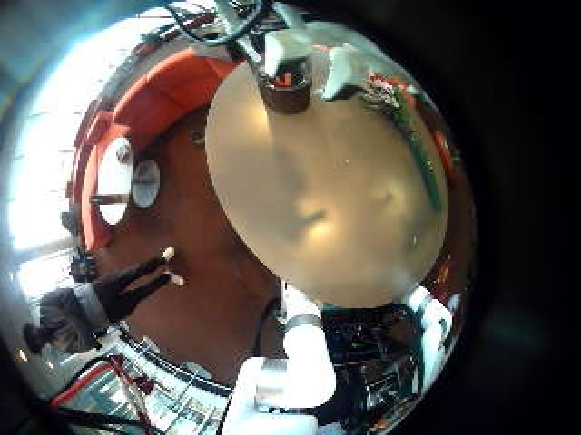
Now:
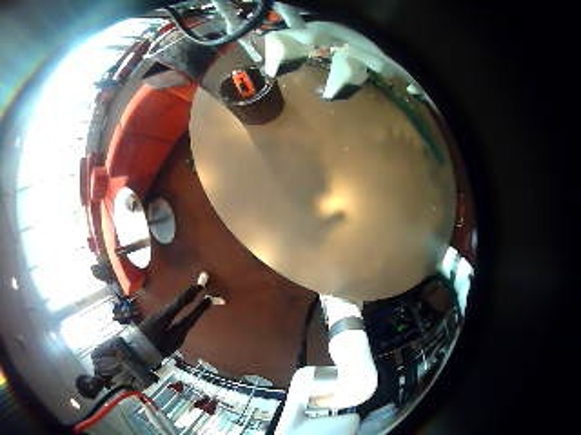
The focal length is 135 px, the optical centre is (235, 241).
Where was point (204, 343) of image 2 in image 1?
[153, 319]
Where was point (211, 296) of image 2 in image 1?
[172, 273]
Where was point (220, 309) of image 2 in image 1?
[177, 288]
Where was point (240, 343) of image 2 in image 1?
[188, 328]
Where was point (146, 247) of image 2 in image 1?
[122, 203]
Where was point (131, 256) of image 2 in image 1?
[104, 209]
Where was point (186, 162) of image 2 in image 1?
[190, 133]
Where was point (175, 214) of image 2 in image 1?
[160, 181]
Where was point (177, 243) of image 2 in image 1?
[153, 211]
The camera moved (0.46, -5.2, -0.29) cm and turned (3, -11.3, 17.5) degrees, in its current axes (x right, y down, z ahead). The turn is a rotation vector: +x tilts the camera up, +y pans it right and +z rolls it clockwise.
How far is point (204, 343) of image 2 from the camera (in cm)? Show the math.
Same point in image 1: (153, 319)
Lens distortion: too large to triangulate
Depth by eye ≈ 221.1 cm
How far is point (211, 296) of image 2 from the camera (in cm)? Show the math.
Same point in image 1: (172, 273)
Lens distortion: small
Corrected for the turn = (172, 273) rotated by (-3, 11.3, -17.5) degrees = (214, 291)
Parallax in y = 291 − 296 = -5 px, too small to triangulate
Depth by eye ≈ 157.2 cm
